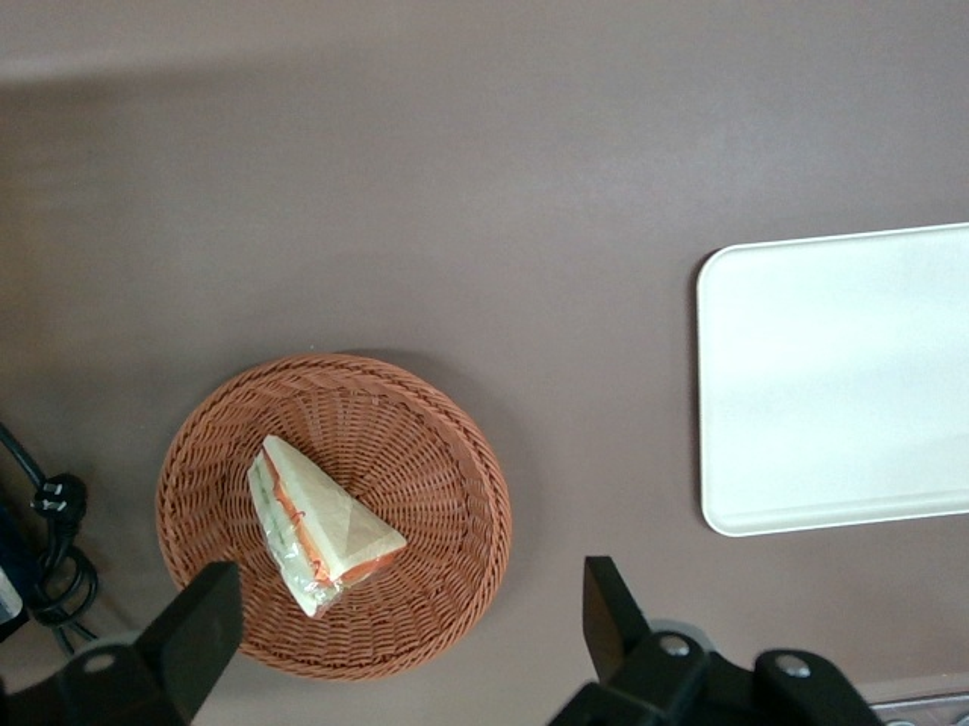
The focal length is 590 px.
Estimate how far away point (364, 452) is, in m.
0.516
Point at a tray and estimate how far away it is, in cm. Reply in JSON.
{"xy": [833, 378], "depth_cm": 52.1}
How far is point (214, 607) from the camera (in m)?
0.128
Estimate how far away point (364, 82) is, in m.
0.468
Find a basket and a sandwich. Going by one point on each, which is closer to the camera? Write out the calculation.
Basket: at (439, 454), depth ≈ 51.4 cm
Sandwich: at (315, 522), depth ≈ 43.7 cm
Comparison: 43.7 < 51.4
Closer to the camera: sandwich
